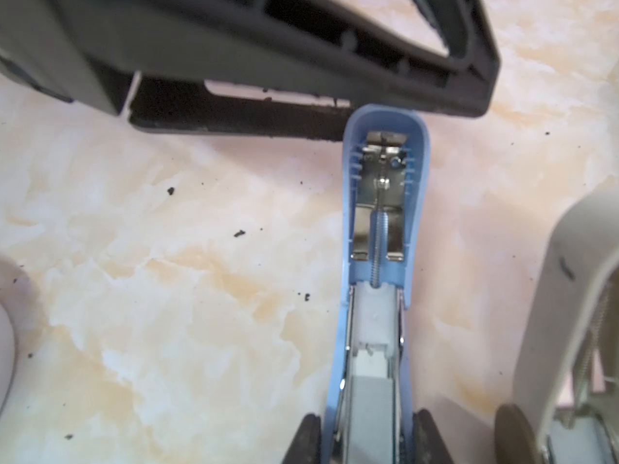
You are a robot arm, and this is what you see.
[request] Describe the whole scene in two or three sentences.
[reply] An opened blue stapler with its metal spring showing lies on a cream and tan marbled surface, between the dark fingers of a gripper. Part of a similar pale device is visible at the right edge, and a rounded white object is cut off at the left. Small dark specks are scattered over the surface.
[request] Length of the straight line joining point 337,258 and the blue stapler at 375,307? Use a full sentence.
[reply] In the real scene, point 337,258 and the blue stapler at 375,307 are separated by 3.3 cm, point to point.
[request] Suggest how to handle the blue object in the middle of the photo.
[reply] Hold it by its plastic sides and keep clear of the exposed spring and metal parts.
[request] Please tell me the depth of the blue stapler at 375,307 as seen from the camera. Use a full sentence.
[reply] The image puts the blue stapler at 375,307 at a depth of 10.1 cm.
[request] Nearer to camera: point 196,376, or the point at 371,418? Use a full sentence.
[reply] Of point 196,376 and the point at 371,418, the lower depth value goes to the point at 371,418.
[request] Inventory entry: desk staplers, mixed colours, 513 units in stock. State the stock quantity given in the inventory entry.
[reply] 513 units
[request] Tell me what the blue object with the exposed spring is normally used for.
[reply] It is normally used to fasten sheets of paper together with staples.
